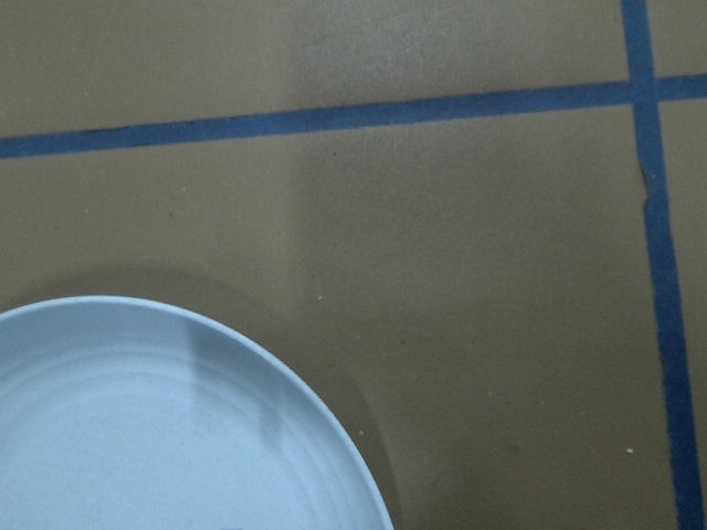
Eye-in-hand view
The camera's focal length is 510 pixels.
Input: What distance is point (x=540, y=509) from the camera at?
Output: Close to 0.20m.
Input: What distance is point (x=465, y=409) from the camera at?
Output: Close to 0.20m.
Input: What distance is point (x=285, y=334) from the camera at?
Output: Close to 0.21m.
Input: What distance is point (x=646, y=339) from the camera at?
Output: Close to 0.20m.
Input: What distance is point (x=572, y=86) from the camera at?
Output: Close to 0.21m.
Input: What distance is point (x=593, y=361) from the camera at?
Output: Close to 0.20m.
